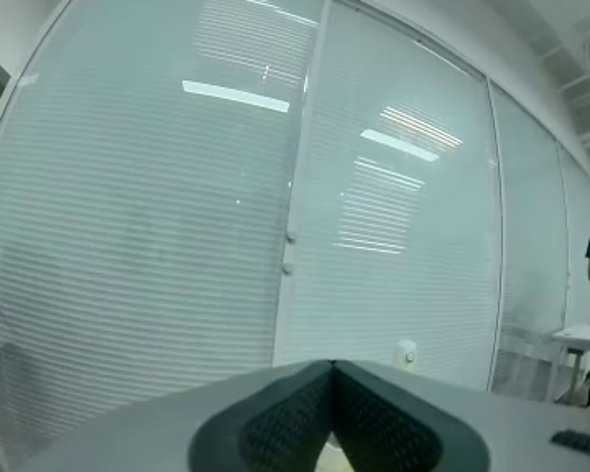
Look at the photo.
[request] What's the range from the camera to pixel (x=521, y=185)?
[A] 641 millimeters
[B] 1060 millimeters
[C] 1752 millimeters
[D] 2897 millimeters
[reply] B
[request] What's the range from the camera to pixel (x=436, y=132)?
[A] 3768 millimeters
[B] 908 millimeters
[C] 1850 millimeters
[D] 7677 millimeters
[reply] B
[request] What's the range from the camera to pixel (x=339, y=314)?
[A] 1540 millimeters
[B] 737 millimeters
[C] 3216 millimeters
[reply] B
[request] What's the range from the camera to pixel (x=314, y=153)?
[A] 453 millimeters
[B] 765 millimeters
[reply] B
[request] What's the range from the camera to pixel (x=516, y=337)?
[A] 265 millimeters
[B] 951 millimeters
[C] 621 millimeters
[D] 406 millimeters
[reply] B
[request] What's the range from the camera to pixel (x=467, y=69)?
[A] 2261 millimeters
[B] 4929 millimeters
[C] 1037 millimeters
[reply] C
